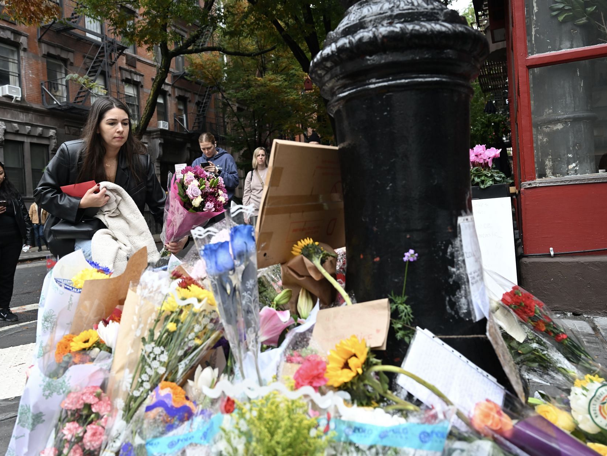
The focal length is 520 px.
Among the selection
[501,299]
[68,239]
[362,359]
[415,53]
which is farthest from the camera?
[68,239]

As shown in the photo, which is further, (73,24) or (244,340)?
(73,24)

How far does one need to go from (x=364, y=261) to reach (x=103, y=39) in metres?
24.9

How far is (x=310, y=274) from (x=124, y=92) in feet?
83.8

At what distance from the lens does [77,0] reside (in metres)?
17.9

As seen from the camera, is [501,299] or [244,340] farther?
[501,299]

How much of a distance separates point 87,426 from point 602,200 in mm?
4861

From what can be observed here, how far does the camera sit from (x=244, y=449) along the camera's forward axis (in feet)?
4.07

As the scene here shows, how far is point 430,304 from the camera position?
175 cm

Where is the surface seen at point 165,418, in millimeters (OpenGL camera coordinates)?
(-381, -524, -1446)

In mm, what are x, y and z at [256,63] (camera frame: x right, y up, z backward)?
(-2101, 7371, -23503)

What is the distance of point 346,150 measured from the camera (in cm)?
188

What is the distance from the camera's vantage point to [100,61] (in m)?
23.5

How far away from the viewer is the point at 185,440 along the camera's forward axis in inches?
54.1

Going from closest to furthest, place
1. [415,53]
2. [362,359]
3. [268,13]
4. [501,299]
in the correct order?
[362,359] < [415,53] < [501,299] < [268,13]

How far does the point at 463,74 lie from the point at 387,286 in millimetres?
772

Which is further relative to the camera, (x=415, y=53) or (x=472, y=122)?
(x=472, y=122)

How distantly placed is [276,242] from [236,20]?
12.2 metres

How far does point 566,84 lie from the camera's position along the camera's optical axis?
522 cm

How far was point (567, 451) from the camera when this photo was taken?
1.36 meters

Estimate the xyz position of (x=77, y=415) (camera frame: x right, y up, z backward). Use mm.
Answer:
(-710, -587, -1640)

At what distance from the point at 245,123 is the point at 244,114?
610 mm

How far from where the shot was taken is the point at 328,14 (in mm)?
10509
